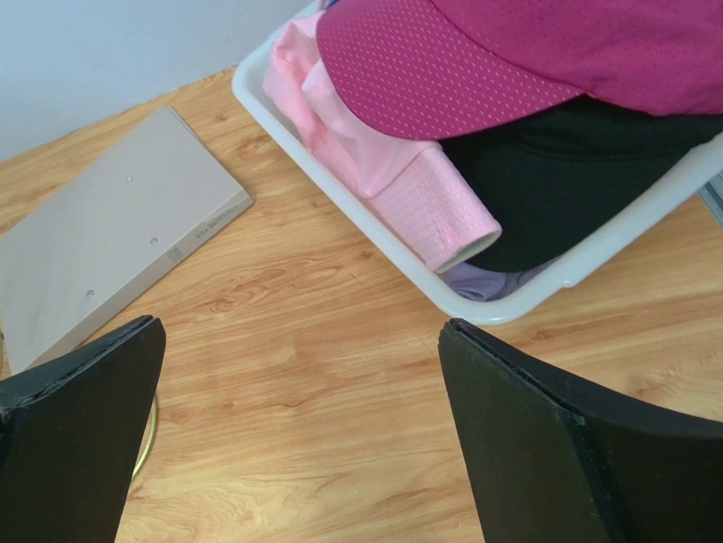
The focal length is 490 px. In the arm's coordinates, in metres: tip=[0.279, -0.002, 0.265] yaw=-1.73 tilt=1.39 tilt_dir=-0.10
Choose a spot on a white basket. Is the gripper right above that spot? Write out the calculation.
White basket: at (709, 157)
Going straight down, the gripper lands at: (410, 448)
Offset right in the picture ≈ 0.202 m
Offset up in the picture ≈ 0.136 m
Picture right, in the arm's axes = (cos(yaw), sin(yaw)) = (cos(-1.73), sin(-1.73)) = (-0.159, -0.987)
Picture up, in the arm's axes = (-sin(yaw), cos(yaw)) = (0.987, -0.159)
Move = offset right * picture right + offset up * picture up = 0.202 * (-0.159, -0.987) + 0.136 * (0.987, -0.159) = (0.102, -0.221) m
Target = tip + move = (0.279, -0.002) + (0.102, -0.221) = (0.381, -0.223) m
Distance to move = sqrt(0.102^2 + (-0.221)^2) = 0.243 m
Lined up (within 0.02 m)? 0.243 >= 0.02, so no
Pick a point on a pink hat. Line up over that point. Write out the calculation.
Pink hat: at (444, 66)
Going straight down, the gripper lands at: (410, 448)
Offset right in the picture ≈ 0.063 m
Offset up in the picture ≈ 0.169 m
Picture right, in the arm's axes = (cos(yaw), sin(yaw)) = (cos(-1.73), sin(-1.73)) = (-0.159, -0.987)
Picture up, in the arm's axes = (-sin(yaw), cos(yaw)) = (0.987, -0.159)
Move = offset right * picture right + offset up * picture up = 0.063 * (-0.159, -0.987) + 0.169 * (0.987, -0.159) = (0.157, -0.089) m
Target = tip + move = (0.279, -0.002) + (0.157, -0.089) = (0.436, -0.091) m
Distance to move = sqrt(0.157^2 + (-0.089)^2) = 0.180 m
Lined up before the move (within 0.02 m)? 0.180 >= 0.02, so no
